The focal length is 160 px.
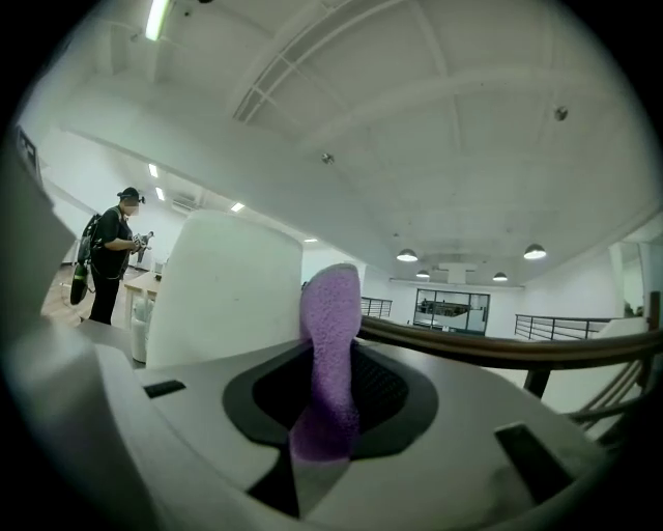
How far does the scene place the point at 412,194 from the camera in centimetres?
300.9

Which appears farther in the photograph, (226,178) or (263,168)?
(263,168)

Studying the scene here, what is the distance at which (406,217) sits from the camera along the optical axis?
145.99 inches

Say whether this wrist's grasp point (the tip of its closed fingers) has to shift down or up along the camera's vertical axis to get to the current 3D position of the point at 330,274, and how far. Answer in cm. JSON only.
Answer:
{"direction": "up", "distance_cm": 4.4}

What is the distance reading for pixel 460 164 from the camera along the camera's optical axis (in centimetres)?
202.7

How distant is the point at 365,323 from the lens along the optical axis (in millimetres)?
496

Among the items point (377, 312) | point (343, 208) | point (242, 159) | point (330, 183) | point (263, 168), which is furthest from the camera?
point (377, 312)

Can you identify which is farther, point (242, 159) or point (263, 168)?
point (263, 168)

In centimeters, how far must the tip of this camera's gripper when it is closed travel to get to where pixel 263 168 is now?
300.5

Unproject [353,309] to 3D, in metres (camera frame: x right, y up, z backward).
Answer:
(0.014, -0.032, -0.100)

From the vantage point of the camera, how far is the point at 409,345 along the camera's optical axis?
1.280 ft

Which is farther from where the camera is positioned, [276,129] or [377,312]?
[377,312]

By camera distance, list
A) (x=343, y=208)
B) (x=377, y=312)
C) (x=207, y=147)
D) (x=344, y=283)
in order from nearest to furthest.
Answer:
(x=344, y=283) → (x=207, y=147) → (x=343, y=208) → (x=377, y=312)

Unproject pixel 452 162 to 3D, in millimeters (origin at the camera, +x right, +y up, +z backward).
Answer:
(2090, 1752, -2063)

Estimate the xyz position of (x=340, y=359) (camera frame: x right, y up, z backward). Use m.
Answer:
(0.005, -0.066, -0.095)

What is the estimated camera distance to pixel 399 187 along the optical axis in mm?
2935

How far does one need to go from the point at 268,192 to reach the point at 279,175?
35.8 cm

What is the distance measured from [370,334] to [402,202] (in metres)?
3.578

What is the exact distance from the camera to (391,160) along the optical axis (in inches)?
95.55

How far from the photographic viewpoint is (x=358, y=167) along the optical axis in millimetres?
2729

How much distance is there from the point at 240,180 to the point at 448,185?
3821mm

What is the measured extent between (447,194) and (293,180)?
3160mm

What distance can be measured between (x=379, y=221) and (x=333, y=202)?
1483mm

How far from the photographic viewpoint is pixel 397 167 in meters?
2.533

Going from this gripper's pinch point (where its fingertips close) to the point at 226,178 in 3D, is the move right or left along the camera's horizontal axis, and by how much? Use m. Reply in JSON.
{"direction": "left", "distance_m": 1.667}

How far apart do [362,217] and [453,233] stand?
2.661 metres

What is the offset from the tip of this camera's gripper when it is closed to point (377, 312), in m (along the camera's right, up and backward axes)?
(1.837, -2.047, -6.027)
